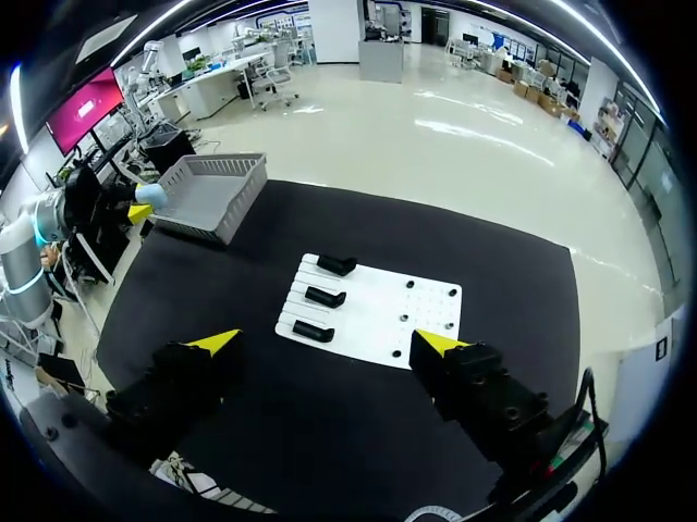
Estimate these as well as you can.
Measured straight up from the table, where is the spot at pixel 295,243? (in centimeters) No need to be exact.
0
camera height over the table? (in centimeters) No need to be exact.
36
